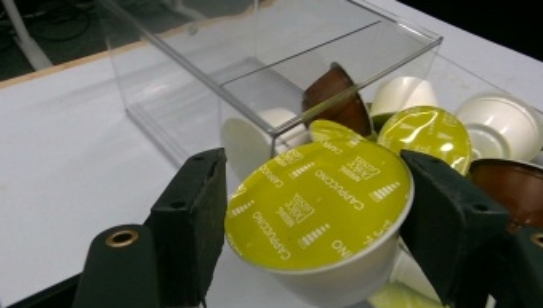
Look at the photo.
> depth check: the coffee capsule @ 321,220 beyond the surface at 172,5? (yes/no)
no
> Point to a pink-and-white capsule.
no pink-and-white capsule in view
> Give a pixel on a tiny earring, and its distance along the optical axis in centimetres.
can't see any tiny earring
